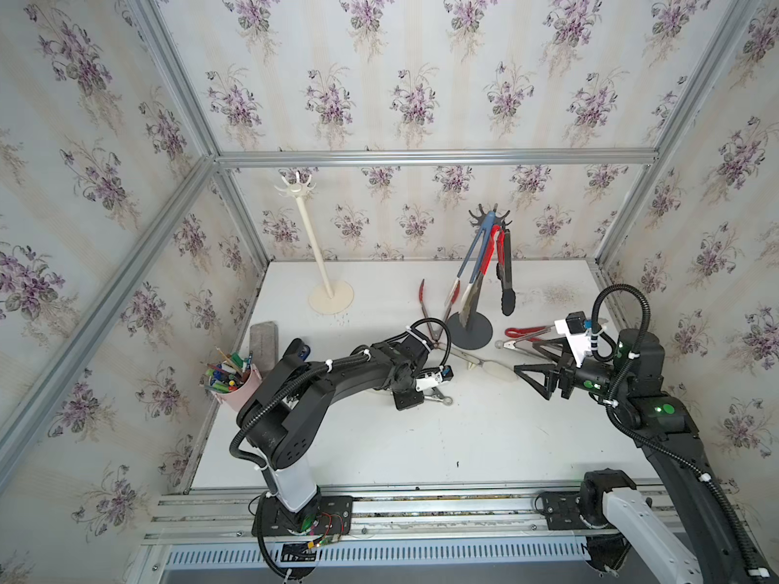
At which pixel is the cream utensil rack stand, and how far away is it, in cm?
(329, 298), 112.0 cm
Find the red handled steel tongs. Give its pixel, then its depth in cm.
(473, 290), 84.2 cm
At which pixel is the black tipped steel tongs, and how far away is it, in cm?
(505, 271), 80.4 cm
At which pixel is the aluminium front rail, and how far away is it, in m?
(504, 513), 0.763 m
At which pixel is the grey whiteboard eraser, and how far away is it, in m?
(264, 343), 0.983 m
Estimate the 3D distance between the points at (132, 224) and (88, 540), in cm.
57.2
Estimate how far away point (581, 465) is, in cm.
81.4
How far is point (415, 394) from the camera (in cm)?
81.7
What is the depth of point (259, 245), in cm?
119.2
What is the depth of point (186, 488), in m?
0.822
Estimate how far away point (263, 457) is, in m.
0.472
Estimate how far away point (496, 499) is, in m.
0.777
